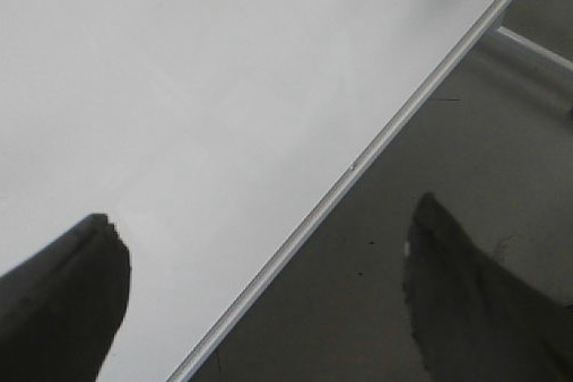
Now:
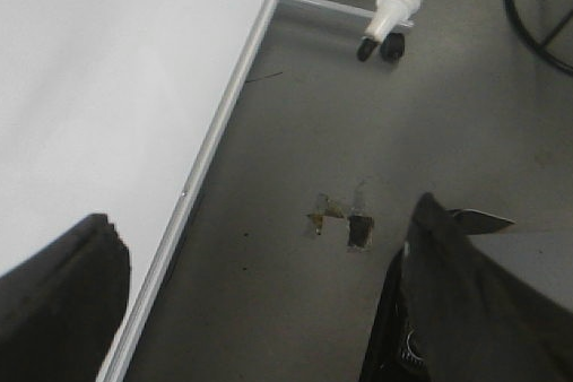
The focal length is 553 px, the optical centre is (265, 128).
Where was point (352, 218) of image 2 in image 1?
hidden
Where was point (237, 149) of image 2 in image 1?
[389, 160]
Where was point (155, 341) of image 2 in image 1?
[258, 305]
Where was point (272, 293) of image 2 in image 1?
[380, 307]
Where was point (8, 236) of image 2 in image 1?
[209, 147]
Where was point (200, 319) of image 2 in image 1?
[304, 302]
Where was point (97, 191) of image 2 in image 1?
[284, 138]
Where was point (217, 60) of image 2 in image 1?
[421, 59]
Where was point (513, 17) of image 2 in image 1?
out of view
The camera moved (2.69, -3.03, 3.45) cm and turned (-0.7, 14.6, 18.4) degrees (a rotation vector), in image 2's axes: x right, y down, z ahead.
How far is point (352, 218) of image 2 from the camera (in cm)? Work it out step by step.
Match in image 1: hidden, so can't triangulate
Estimated depth ≈ 111.3 cm
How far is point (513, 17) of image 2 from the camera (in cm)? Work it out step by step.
Match in image 1: out of view, so can't triangulate
Estimated depth ≈ 126.8 cm
